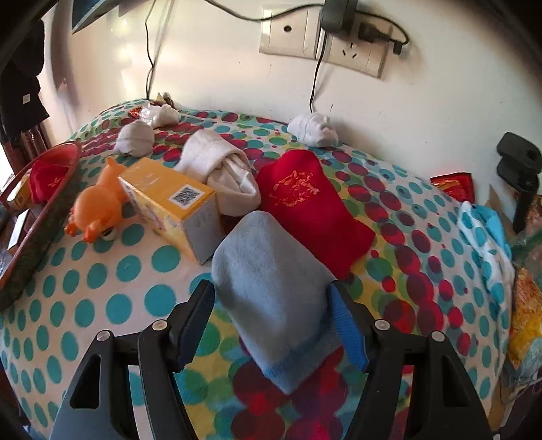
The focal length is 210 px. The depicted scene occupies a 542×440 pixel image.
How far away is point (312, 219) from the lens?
13.3cm

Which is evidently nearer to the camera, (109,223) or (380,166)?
(109,223)

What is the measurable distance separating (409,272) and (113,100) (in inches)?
30.10

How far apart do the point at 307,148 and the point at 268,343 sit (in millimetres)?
242

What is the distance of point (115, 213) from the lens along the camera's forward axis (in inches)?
5.45

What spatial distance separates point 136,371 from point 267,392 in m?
0.08

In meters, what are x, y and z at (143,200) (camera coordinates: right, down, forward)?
(-0.087, -0.020, 0.123)

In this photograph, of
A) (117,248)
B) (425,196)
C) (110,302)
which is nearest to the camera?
(110,302)

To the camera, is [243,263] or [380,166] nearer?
[243,263]

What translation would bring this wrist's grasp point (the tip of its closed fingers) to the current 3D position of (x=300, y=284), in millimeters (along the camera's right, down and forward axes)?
(14, -10, -30)

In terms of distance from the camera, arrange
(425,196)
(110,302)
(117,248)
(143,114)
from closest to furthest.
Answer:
(110,302)
(117,248)
(425,196)
(143,114)

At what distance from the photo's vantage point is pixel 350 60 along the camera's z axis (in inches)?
7.25

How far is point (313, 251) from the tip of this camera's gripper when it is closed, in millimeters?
35

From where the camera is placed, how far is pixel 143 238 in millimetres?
154

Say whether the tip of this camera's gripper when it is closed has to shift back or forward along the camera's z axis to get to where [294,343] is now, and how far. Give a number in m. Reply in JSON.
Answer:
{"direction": "back", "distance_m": 0.038}

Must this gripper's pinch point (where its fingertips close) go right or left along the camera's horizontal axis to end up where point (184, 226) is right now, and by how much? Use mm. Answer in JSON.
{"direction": "left", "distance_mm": 50}

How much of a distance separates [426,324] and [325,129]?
9.13 inches

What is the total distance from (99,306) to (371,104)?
1.214ft

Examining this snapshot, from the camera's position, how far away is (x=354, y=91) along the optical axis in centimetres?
21.9

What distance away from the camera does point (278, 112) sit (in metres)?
0.29

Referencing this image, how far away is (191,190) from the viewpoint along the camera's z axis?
12.0 centimetres

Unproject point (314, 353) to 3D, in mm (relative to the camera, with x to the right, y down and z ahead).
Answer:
(24, 68, 99)

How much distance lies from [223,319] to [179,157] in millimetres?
198

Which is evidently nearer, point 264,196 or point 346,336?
point 346,336

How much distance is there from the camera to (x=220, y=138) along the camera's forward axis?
155 millimetres

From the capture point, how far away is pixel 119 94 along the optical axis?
0.37 metres

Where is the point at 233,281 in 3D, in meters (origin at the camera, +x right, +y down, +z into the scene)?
(-0.018, 0.025, 0.101)
